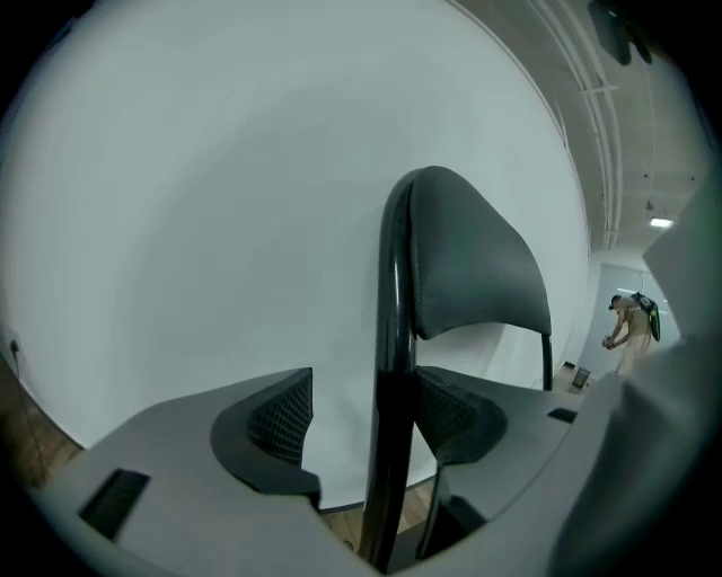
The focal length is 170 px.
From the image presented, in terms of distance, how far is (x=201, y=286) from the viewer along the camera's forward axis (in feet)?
0.593

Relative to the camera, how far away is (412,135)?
0.195 meters

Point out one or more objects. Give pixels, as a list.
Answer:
- distant person (626, 328)

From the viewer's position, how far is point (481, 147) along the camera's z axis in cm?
20.8
